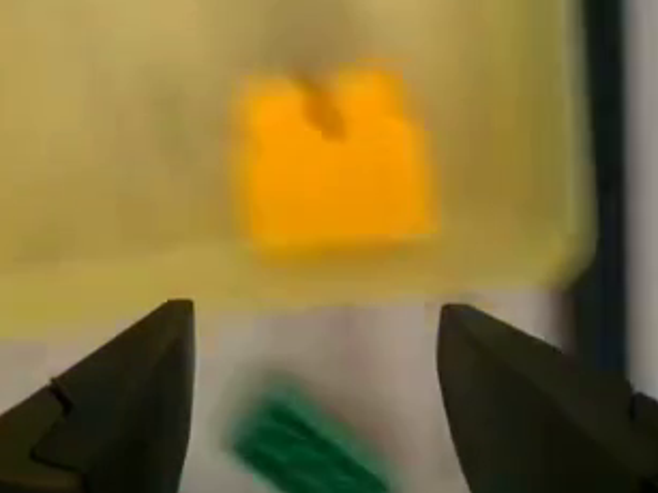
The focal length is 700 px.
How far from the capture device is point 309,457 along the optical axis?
0.888 feet

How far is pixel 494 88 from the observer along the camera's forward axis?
0.259 metres

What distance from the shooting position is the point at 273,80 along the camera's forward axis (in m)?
0.262

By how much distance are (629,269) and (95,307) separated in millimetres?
204

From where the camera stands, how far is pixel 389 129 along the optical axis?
0.784ft

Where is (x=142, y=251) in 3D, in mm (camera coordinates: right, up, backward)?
(-75, -2, -273)

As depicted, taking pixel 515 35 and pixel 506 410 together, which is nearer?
pixel 506 410

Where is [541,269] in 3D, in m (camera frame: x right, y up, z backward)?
(0.063, -0.006, -0.219)

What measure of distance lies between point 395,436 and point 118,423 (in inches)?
9.41

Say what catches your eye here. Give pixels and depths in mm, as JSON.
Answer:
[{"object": "orange brick", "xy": [333, 157], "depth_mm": 239}, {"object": "green brick", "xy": [305, 453], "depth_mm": 270}]

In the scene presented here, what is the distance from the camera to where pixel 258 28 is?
0.259 metres

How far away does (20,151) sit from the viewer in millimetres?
264

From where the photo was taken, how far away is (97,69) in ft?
0.851

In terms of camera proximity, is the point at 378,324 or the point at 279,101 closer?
the point at 279,101

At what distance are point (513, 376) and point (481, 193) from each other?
0.189 m

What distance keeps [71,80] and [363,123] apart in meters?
0.116

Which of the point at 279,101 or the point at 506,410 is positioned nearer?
the point at 506,410

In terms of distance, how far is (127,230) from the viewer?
27.1 centimetres
